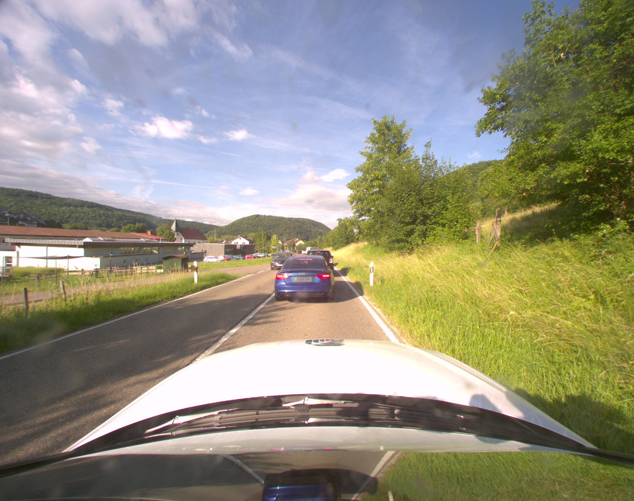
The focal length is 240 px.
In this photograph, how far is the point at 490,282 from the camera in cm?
606

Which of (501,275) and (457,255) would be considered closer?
(501,275)

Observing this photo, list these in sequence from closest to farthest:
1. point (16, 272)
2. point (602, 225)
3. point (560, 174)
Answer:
1. point (560, 174)
2. point (602, 225)
3. point (16, 272)

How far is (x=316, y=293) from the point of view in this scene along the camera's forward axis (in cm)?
657

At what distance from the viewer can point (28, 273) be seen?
32.4 m

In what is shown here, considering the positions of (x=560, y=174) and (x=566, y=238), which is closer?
(x=560, y=174)

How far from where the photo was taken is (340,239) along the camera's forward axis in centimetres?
5672

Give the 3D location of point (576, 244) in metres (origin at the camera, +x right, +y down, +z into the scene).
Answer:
(6.39, -0.10, 5.94)

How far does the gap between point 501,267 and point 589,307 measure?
3171 mm

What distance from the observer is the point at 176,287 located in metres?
8.80

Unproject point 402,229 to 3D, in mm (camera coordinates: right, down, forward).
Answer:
(5707, -1345, 16598)

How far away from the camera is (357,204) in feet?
80.8

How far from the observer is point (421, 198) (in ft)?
61.7

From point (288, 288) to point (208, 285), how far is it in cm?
548

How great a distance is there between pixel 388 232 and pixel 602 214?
450 inches

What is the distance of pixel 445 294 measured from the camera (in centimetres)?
601

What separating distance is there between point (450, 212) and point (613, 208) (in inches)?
419

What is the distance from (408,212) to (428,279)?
10.3 m

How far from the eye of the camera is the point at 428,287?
753 cm

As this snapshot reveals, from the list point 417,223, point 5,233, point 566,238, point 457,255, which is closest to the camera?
point 566,238

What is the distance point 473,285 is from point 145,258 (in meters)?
64.2

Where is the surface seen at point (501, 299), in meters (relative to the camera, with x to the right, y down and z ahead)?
(3.36, 0.93, 4.42)

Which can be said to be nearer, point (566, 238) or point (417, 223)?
point (566, 238)
